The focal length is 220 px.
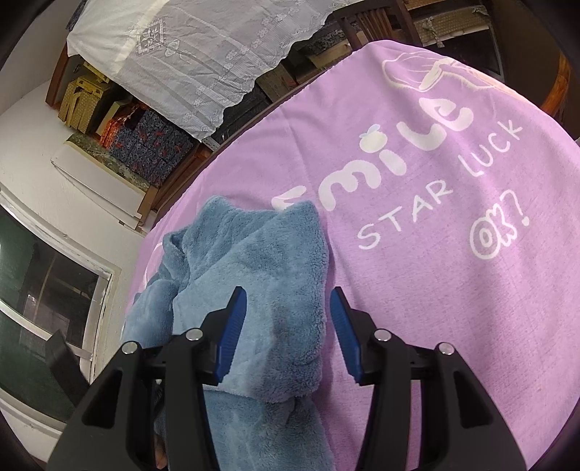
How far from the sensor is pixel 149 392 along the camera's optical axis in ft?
0.173

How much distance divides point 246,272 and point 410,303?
0.429 ft

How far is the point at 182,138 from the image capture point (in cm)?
114.8

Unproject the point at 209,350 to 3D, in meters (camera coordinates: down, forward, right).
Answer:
(0.041, 0.070, -0.029)

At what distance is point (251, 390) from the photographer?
115mm

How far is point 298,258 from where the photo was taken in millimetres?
166

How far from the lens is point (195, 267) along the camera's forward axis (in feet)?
0.845

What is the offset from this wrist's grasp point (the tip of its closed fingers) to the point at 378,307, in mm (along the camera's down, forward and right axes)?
(8, 0, 57)

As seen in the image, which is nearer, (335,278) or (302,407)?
(302,407)

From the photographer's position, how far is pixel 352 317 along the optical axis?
0.088 m

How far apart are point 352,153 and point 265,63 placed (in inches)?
33.73

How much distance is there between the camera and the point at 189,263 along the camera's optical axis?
10.52 inches

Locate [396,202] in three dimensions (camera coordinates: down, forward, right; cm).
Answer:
(-2.8, 15.7, 8.4)

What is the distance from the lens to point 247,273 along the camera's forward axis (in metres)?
0.186

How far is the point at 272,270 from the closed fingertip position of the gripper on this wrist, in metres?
0.046

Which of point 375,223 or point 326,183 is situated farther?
point 326,183

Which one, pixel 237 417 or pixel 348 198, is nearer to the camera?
pixel 237 417

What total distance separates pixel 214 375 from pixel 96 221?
1.521m

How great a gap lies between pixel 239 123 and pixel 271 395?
1.213 metres

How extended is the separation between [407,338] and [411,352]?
0.159 feet

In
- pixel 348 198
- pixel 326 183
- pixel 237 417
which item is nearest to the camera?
pixel 237 417

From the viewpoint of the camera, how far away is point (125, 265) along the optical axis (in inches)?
44.02

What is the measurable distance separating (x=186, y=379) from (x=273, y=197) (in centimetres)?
23.0

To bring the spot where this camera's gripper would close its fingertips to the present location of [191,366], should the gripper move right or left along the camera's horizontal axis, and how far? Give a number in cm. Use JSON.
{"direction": "left", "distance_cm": 3.2}

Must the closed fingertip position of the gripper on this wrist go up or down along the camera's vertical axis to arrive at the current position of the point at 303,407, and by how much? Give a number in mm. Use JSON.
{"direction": "down", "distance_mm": 66}

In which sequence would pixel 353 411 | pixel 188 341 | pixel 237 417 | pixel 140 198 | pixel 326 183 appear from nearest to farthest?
pixel 188 341
pixel 353 411
pixel 237 417
pixel 326 183
pixel 140 198

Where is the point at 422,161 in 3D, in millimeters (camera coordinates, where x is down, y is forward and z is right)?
(-65, 155, 113)
